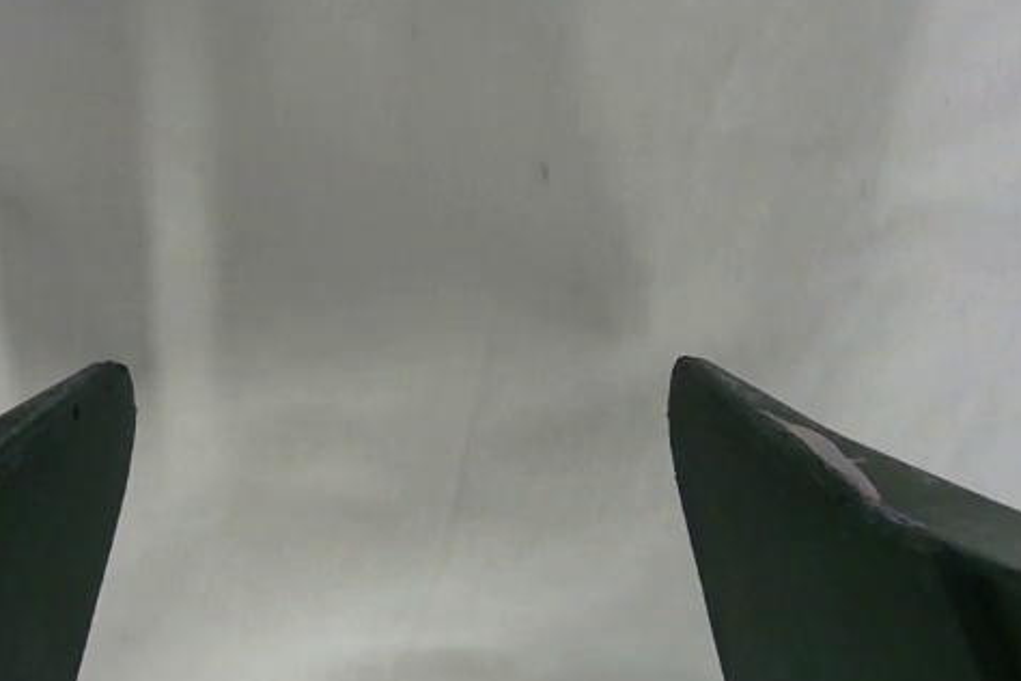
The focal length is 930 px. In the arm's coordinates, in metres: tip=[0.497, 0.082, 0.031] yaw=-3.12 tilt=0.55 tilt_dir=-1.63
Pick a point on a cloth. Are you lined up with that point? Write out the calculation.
Cloth: pixel (390, 87)
Spot straight below the gripper: (394, 353)
Gap right in the picture ≈ 0.000 m
Gap up in the picture ≈ 0.045 m
Picture right, in the arm's axes = (cos(yaw), sin(yaw)) = (cos(-3.12), sin(-3.12)) = (-1.000, -0.022)
Picture up, in the arm's axes = (-sin(yaw), cos(yaw)) = (0.022, -1.000)
Move = gap right · picture right + gap up · picture up = 0.000 · (-1.000, -0.022) + 0.045 · (0.022, -1.000) = (0.001, -0.045) m
New position = tip + move = (0.497, 0.082) + (0.001, -0.045) = (0.498, 0.037) m
Length of the move = √(0.001² + (-0.045)²) = 0.045 m
Lined up (within 0.02 m)? 0.045 ≥ 0.02, so no
